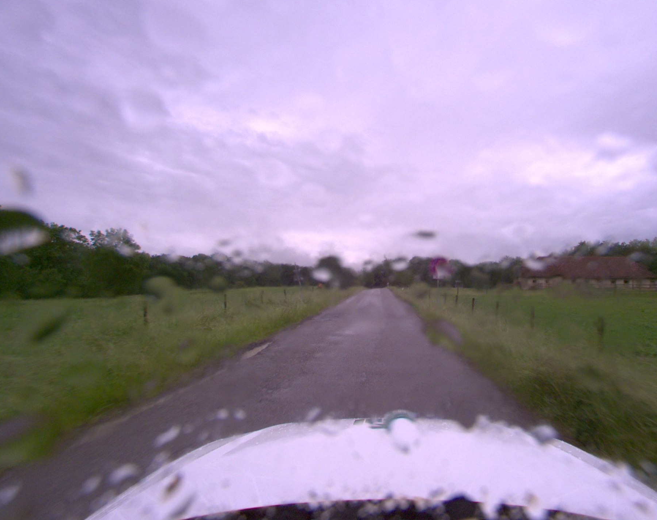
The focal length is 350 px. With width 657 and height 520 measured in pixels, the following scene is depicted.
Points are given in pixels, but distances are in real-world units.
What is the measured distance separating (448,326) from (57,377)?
32.6 ft

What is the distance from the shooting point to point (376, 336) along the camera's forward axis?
10192mm

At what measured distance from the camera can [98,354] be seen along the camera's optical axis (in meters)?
6.68

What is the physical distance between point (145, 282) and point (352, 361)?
2735 inches

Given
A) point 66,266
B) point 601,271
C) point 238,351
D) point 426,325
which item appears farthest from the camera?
point 66,266

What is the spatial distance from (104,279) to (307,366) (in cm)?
6727

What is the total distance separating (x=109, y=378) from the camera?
559 cm

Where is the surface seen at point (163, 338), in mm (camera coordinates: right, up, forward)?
(-3362, -1646, 7902)

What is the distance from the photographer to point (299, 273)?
2183 cm

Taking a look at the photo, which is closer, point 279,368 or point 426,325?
point 279,368

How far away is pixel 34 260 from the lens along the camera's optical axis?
89561 millimetres

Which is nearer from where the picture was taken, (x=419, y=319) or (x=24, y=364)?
(x=24, y=364)

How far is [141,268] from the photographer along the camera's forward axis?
66921 mm

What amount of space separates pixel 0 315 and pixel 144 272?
47338mm

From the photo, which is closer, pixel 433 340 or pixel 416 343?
pixel 416 343

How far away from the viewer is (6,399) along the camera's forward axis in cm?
478

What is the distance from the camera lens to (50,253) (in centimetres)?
8297

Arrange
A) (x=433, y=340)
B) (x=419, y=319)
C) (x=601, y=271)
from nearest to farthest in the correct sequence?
(x=433, y=340) → (x=419, y=319) → (x=601, y=271)

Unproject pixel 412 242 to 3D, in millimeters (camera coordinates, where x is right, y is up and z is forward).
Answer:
(4748, 931, 19289)

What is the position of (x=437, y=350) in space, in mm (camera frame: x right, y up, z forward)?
(2620, -2112, 8012)

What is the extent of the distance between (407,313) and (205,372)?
12389mm

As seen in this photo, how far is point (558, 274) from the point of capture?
2779 inches

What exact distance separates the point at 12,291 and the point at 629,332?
74.8m
